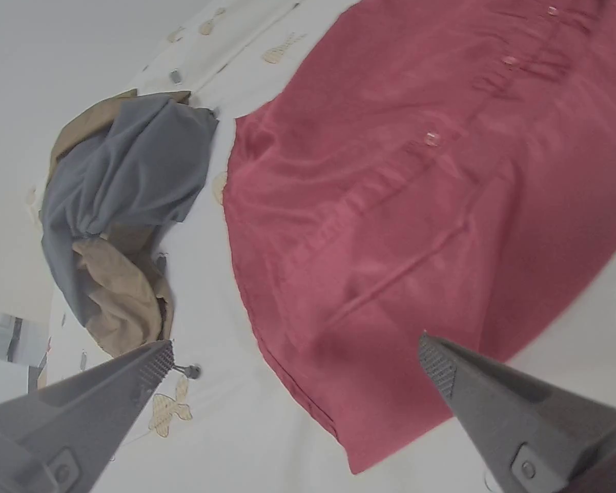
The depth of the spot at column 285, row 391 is 7.1 in.
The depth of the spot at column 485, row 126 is 6.2 in.
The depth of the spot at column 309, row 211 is 8.3 in.
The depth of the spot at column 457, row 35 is 7.1 in.
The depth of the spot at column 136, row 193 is 10.7 in.
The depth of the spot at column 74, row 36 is 20.1 in.
